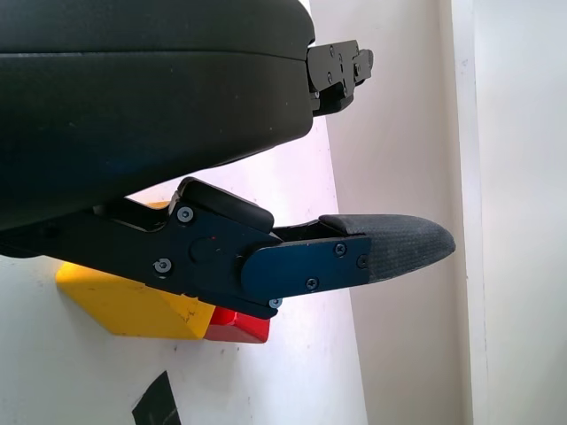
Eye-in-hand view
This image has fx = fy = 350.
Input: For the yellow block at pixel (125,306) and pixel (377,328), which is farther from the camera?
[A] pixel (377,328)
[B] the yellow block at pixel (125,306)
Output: A
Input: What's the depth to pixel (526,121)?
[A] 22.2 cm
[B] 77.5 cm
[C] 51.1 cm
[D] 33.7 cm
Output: C
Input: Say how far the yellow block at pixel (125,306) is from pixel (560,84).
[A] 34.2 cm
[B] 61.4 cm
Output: B
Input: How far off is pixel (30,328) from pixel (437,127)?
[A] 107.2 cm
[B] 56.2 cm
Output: B
